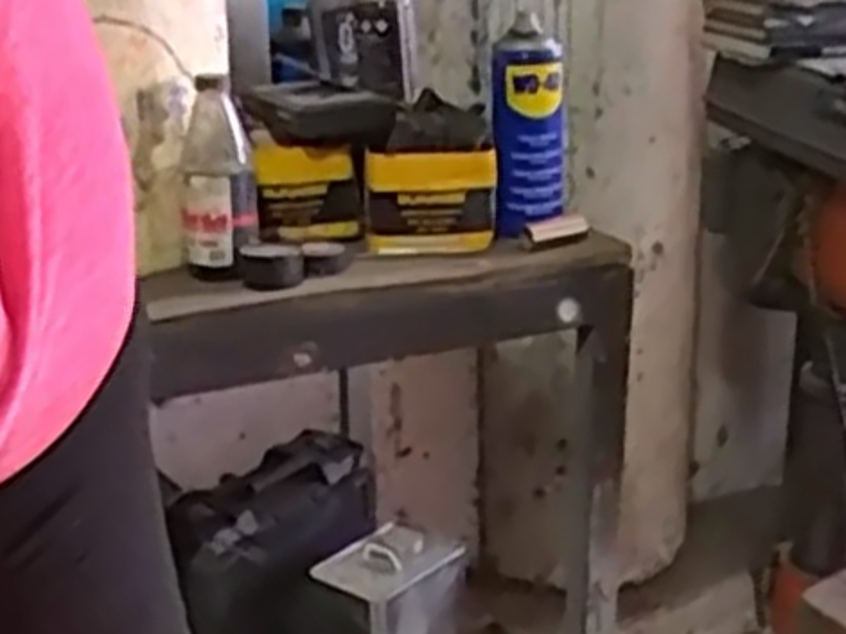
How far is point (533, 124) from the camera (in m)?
1.120
